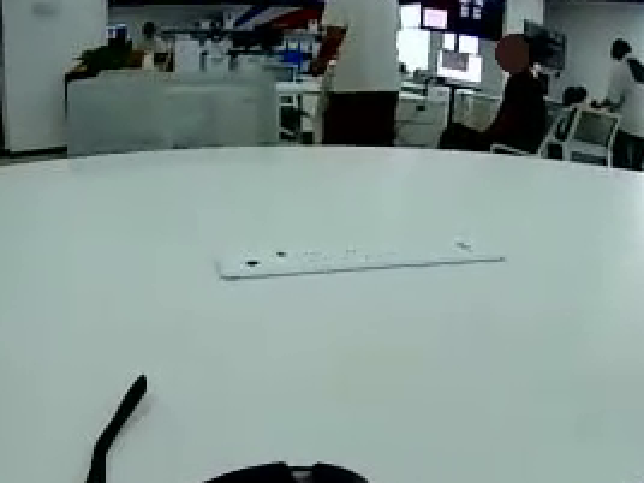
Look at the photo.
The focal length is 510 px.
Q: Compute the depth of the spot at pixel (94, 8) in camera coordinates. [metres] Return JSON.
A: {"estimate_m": 4.413}
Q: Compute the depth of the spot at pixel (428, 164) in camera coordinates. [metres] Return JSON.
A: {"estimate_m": 0.969}
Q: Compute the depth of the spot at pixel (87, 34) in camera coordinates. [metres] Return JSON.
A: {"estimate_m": 4.469}
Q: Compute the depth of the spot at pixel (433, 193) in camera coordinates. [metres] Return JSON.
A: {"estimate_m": 0.761}
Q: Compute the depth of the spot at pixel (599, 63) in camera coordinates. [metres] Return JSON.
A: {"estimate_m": 5.321}
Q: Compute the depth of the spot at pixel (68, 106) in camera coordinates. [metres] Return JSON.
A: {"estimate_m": 0.909}
